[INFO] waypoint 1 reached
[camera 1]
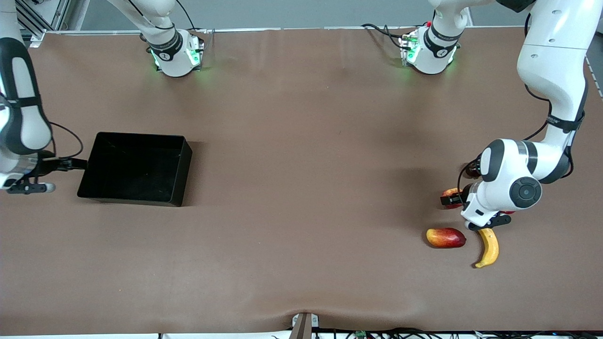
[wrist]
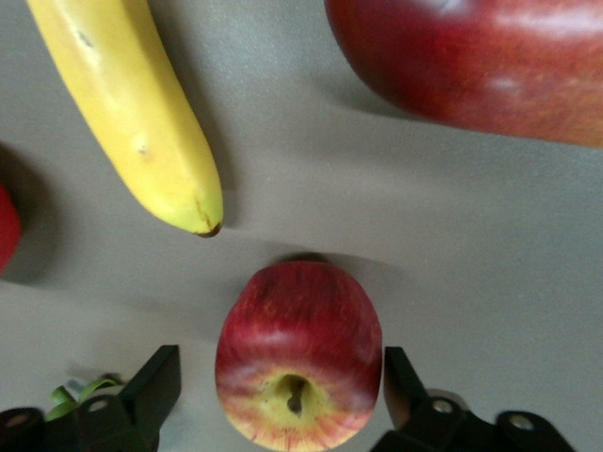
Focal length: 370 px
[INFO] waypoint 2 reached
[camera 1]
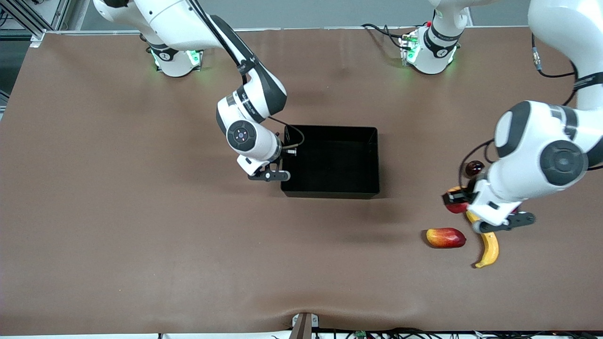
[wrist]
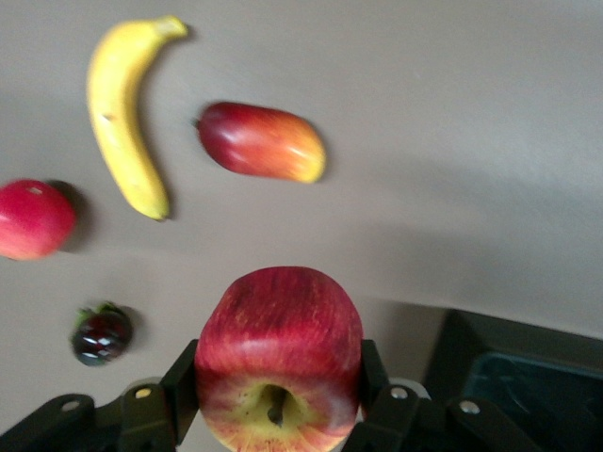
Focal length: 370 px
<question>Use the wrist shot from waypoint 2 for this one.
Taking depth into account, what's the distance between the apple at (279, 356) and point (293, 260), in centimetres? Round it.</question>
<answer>Measured in 3D, the distance from the apple at (279, 356) to point (293, 260) is 27 cm.</answer>
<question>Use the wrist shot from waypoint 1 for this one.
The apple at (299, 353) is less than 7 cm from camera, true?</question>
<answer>No</answer>
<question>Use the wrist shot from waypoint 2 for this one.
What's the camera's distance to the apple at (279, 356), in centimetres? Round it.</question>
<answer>Along the camera's viewing axis, the apple at (279, 356) is 13 cm out.</answer>
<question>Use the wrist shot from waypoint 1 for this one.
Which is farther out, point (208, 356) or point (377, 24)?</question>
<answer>When point (208, 356) and point (377, 24) are compared by camera distance, the farther is point (208, 356).</answer>
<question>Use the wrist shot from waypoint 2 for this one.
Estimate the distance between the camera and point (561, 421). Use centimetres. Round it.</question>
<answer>The distance from the camera to point (561, 421) is 32 cm.</answer>
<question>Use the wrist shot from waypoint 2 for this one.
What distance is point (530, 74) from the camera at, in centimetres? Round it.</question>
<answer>Seen from the camera, point (530, 74) lies at a depth of 34 cm.</answer>
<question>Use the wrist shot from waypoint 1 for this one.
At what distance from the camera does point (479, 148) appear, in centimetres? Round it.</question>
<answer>From the lens, point (479, 148) is about 15 cm away.</answer>
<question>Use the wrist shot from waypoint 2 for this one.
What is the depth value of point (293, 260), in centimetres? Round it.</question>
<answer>The photo places point (293, 260) at a depth of 40 cm.</answer>
